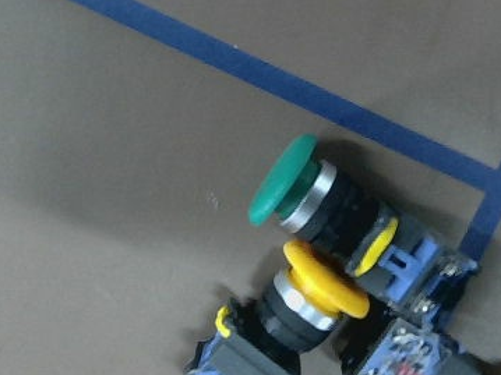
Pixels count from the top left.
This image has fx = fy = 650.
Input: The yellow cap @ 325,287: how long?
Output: 34 millimeters
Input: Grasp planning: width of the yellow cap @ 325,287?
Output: 14 millimeters
